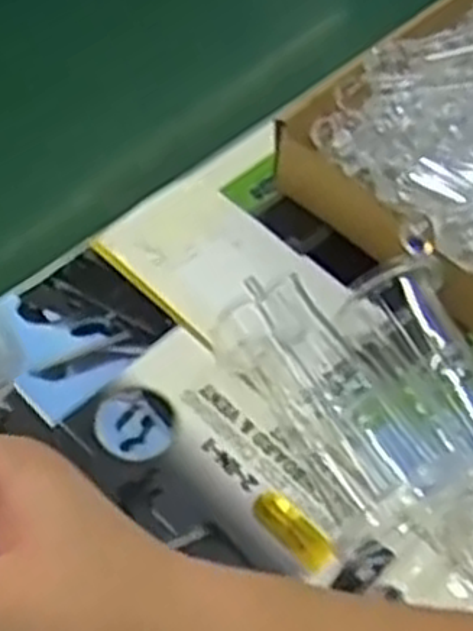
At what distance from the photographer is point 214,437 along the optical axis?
0.511 m

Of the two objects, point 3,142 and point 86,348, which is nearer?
point 86,348

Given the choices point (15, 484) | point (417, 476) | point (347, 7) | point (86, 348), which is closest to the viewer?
point (15, 484)

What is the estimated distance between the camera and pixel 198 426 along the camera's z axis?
514 mm

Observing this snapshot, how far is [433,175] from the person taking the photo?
0.539 m

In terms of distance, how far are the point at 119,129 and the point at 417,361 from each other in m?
0.595

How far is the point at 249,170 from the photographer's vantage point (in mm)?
602

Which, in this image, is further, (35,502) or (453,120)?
(453,120)

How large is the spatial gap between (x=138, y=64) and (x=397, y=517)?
628mm

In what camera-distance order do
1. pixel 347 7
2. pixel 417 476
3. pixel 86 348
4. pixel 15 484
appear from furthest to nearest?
pixel 347 7 > pixel 86 348 > pixel 417 476 > pixel 15 484

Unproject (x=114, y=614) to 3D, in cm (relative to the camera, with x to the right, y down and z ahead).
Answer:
(-4.2, 10.0, 35.7)

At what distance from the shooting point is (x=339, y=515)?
483 millimetres

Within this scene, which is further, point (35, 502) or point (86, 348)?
point (86, 348)

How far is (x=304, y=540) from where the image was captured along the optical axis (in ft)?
1.578

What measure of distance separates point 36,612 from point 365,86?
358 millimetres

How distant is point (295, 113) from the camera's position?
58.7cm

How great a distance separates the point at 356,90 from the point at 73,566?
0.340 meters

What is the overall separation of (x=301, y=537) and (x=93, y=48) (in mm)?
631

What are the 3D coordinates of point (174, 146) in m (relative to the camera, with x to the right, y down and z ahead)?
(-0.065, -0.177, 1.020)

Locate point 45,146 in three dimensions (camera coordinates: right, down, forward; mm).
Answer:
(-197, -172, 990)

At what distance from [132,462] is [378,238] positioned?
0.603 ft

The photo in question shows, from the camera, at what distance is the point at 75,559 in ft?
1.167

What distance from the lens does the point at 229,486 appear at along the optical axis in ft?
1.634
